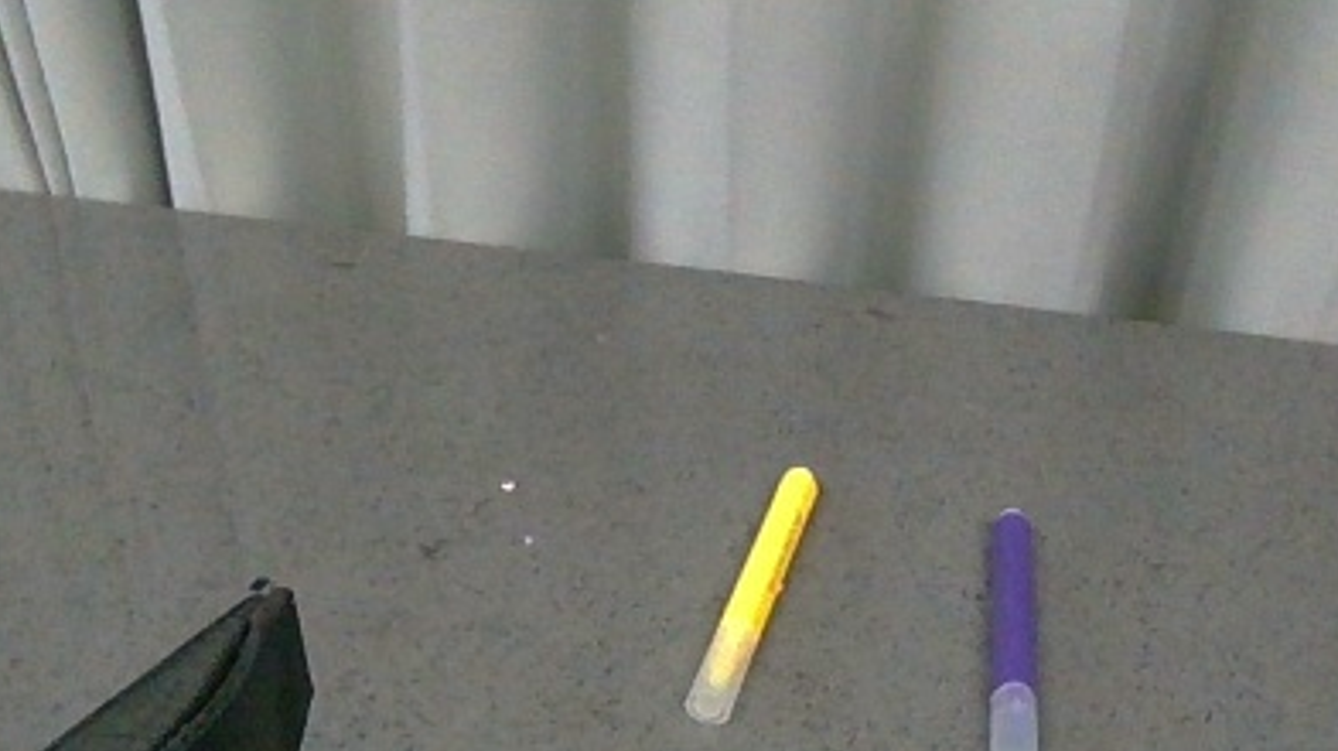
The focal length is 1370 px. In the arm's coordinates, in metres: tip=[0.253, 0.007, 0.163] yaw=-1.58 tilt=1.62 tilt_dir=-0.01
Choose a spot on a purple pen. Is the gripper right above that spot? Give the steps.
Purple pen: at (1012, 718)
Where the gripper would land: below the image
Offset right in the image ≈ 0.094 m
Offset up in the image ≈ 0.264 m
Image right, in the arm's axes = (cos(yaw), sin(yaw)) = (cos(-1.58), sin(-1.58)) = (-0.009, -1.000)
Image up, in the arm's axes = (-sin(yaw), cos(yaw)) = (1.000, -0.009)
Move = offset right * image right + offset up * image up = 0.094 * (-0.009, -1.000) + 0.264 * (1.000, -0.009) = (0.263, -0.096) m
New position = tip + move = (0.253, 0.007) + (0.263, -0.096) = (0.516, -0.089) m
Distance to move = sqrt(0.263^2 + (-0.096)^2) = 0.280 m
Lined up (within 0.02 m)? 0.280 >= 0.02, so no
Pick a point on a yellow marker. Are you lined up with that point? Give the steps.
Yellow marker: at (776, 541)
Where the gripper would land: below the image
Offset right in the image ≈ 0.019 m
Offset up in the image ≈ 0.346 m
Image right, in the arm's axes = (cos(yaw), sin(yaw)) = (cos(-1.58), sin(-1.58)) = (-0.009, -1.000)
Image up, in the arm's axes = (-sin(yaw), cos(yaw)) = (1.000, -0.009)
Move = offset right * image right + offset up * image up = 0.019 * (-0.009, -1.000) + 0.346 * (1.000, -0.009) = (0.346, -0.022) m
New position = tip + move = (0.253, 0.007) + (0.346, -0.022) = (0.599, -0.015) m
Distance to move = sqrt(0.346^2 + (-0.022)^2) = 0.347 m
Lined up (within 0.02 m)? 0.347 >= 0.02, so no
